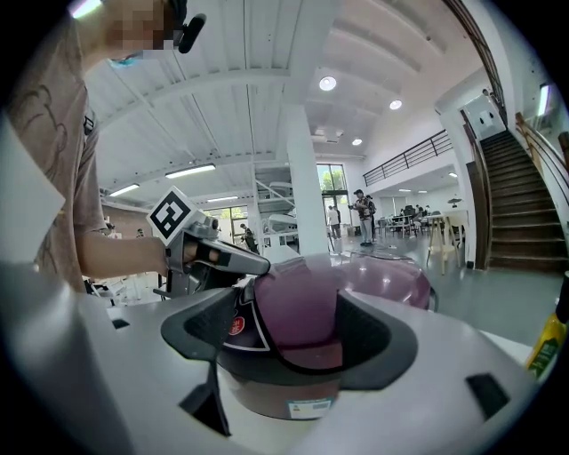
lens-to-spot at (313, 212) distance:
1.39 m
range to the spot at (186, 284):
0.16 m
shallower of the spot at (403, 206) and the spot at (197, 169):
The spot at (197, 169)
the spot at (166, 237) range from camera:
0.14 m
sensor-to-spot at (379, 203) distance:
6.57 m
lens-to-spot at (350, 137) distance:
6.06 m
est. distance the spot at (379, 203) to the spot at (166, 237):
8.53 m
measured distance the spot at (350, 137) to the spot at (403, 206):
4.85 m
